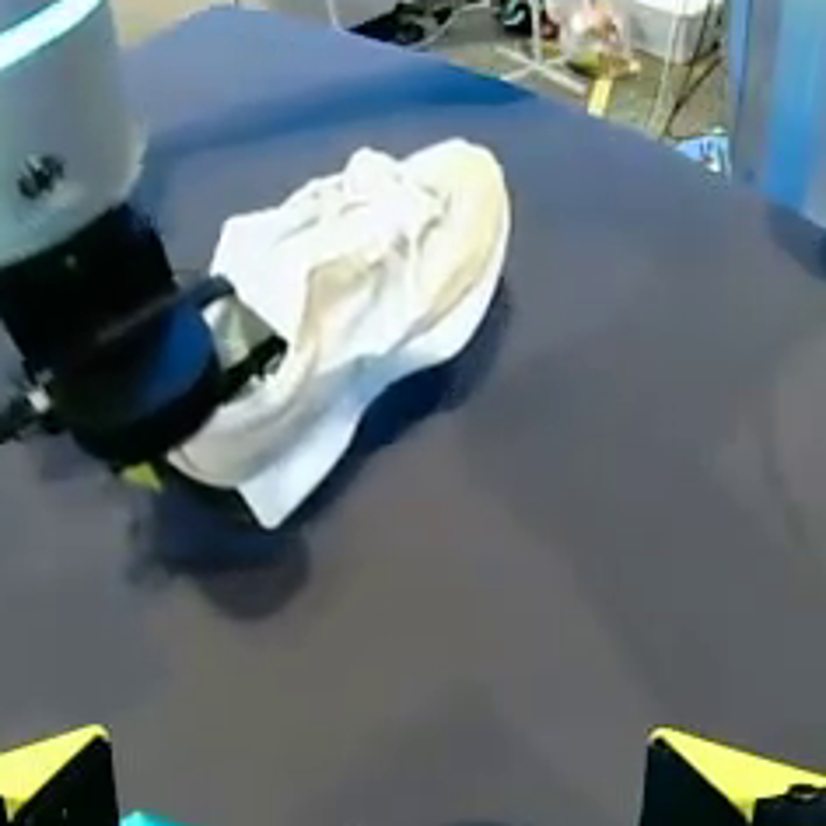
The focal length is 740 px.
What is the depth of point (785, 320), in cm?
49.6
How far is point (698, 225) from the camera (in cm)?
56.6
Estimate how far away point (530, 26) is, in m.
2.367
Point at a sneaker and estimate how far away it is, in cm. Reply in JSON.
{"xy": [372, 267], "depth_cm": 39.7}
